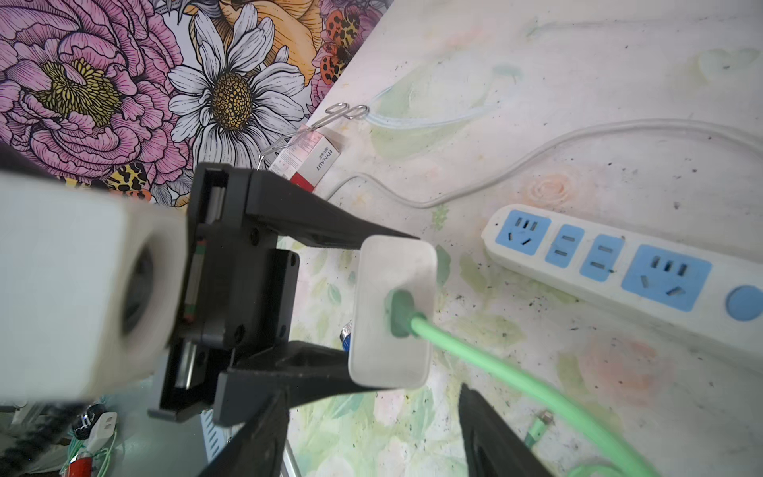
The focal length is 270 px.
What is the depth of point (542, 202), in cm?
26.6
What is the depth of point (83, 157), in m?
0.491
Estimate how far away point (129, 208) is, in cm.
6.3
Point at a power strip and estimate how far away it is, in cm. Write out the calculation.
Position in the image: (687, 290)
Edges: (617, 314), (649, 236)
Size in pixels = √((649 - 617)² + (314 - 236)²) = 84 px
Actual size ≈ 5.6 cm
Depth = focal length × actual size / size in pixels = 270 × 5.6 / 84 = 18.0 cm
